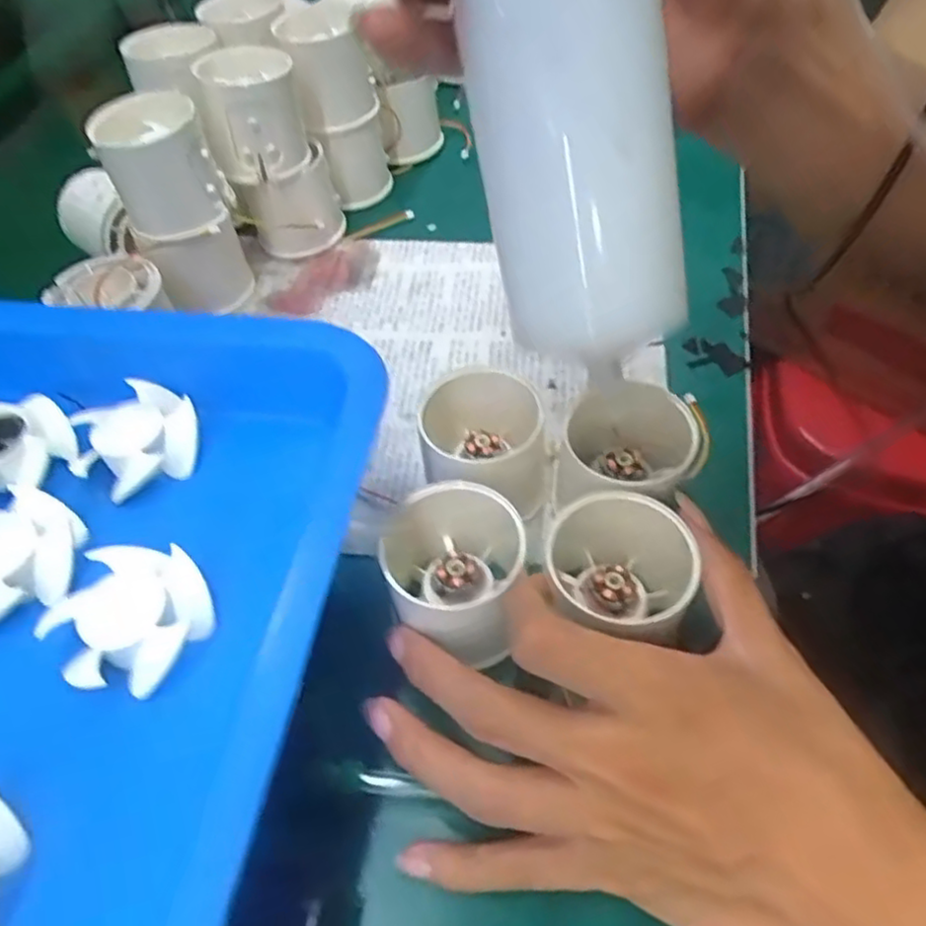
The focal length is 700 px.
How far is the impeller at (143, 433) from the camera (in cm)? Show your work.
Opposite edges: (86, 460), (197, 413)
True size ≈ 4.3 cm
Apparent size = √((197 − 86)² + (460 − 413)²) = 121 px
Distance = focal length × true size / apparent size = 700 × 4.3 / 121 = 24.9 cm
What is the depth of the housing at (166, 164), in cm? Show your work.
Opposite edges: (130, 93), (188, 233)
True size ≈ 7.6 cm
Apparent size = √((188 − 130)² + (233 − 93)²) = 152 px
Distance = focal length × true size / apparent size = 700 × 7.6 / 152 = 35.0 cm
